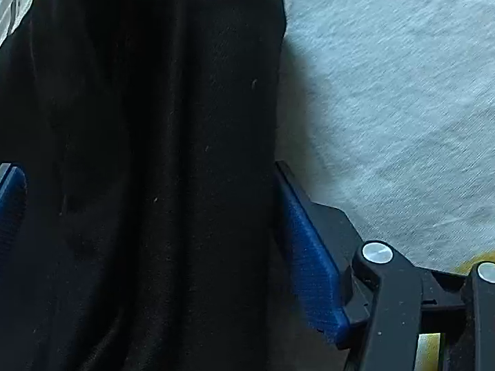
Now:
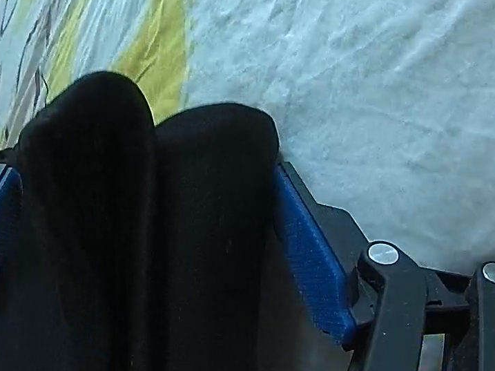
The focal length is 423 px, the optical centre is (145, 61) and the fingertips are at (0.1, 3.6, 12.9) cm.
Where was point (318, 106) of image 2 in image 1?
out of view
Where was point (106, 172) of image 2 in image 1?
[136, 14]
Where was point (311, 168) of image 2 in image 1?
[318, 45]
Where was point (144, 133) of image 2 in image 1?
out of view
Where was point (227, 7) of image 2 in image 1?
out of view
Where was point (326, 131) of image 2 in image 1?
[333, 11]
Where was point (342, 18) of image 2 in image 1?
out of view
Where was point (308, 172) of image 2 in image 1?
[315, 48]
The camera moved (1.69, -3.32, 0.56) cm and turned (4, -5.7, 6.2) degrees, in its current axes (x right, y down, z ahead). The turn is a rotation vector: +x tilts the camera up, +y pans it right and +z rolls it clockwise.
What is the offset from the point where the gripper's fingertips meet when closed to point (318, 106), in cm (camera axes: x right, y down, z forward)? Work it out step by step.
Match in image 1: out of view, so can't triangulate
Estimated depth: about 11.4 cm
Right of the camera: about 5.0 cm
Down from the camera: about 1.3 cm
From the fingertips = (right, down, depth) - fingertips = (5.0, 1.3, 11.4) - (0.1, 3.6, 12.9) = (4.9, -2.3, -1.5) cm
Between the fingers? no
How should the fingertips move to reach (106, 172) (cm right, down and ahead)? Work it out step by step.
Match in image 1: (136, 14)
Lens distortion: small
Without the rotation = (136, 14) rotated by (-4, 5.7, -6.2) degrees = (175, 43)
Shift in y = 43 - 172 = -129 px
Pixels from centre = 43 - 61 = -18 px
Depth = (focal length * move down - pixels from centre * move ahead) / shift = (423 * (-3.32) - (-18) * 0.56) / (-129) = (-1404.36 - (-10.08)) / (-129) = -1394.28 / (-129) = 10.8 cm
Right of the camera = (x - centre x) * depth / focal length = (106 - 145) * 10.8 / 423 = -1.0 cm
Down from the camera = (y - centre y) * depth / focal length = (172 - 61) * 10.8 / 423 = 2.8 cm
From the fingertips = (right, down, depth) - fingertips = (-1.0, 2.8, 10.8) - (0.1, 3.6, 12.9) = (-1.1, -0.8, -2.1) cm
Between the fingers? maybe
